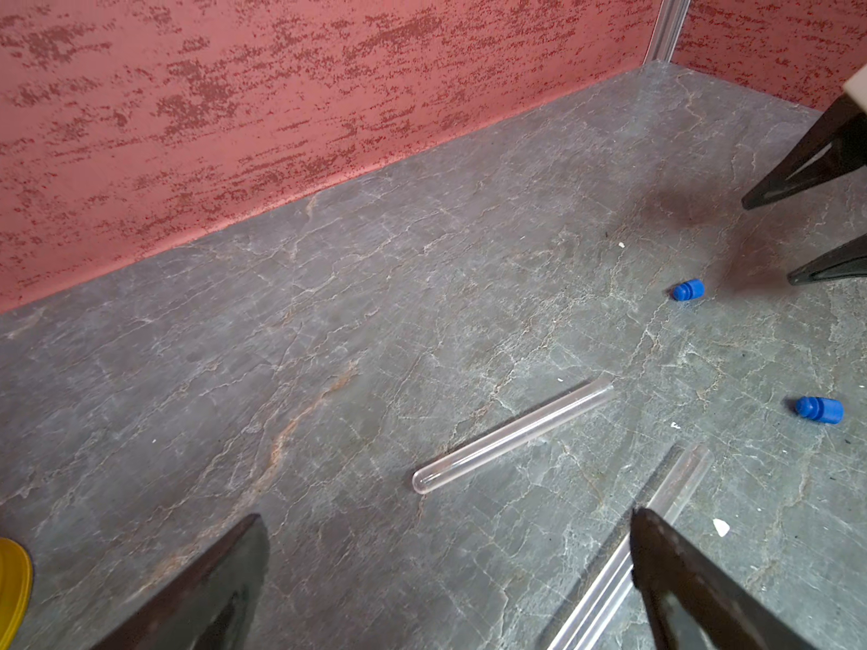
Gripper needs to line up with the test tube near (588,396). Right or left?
Right
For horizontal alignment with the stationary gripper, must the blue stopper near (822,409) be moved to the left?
Yes
